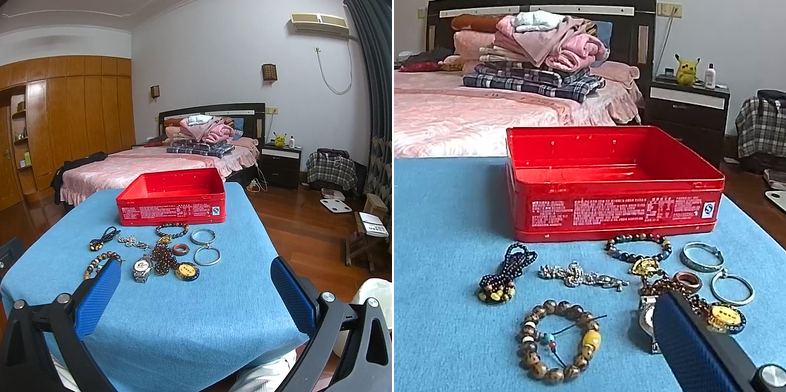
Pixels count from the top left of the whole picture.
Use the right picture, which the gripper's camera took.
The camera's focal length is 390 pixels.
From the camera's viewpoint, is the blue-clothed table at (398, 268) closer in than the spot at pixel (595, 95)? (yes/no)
yes
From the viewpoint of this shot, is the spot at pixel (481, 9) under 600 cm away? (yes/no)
yes
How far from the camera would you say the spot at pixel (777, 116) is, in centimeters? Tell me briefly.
The spot at pixel (777, 116) appears at a camera distance of 208.3 cm.
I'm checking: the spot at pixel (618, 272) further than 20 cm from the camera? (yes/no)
yes
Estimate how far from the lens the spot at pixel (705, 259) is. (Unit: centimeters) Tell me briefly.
The range from the camera to the spot at pixel (705, 259) is 39.9 cm.
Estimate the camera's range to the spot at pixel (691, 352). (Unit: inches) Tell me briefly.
The camera is separated from the spot at pixel (691, 352) by 3.5 in.
